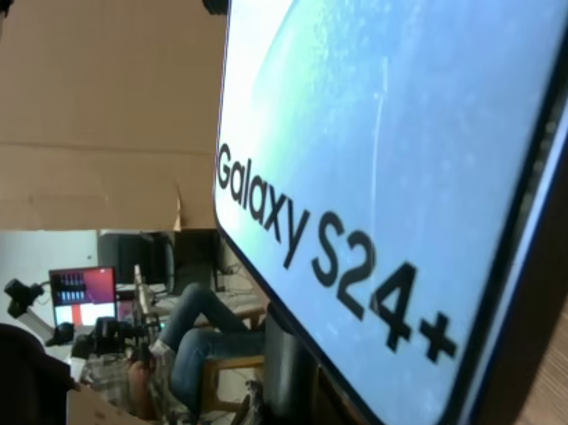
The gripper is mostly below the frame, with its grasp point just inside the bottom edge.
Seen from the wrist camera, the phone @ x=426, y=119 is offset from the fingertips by 12 mm to the right.
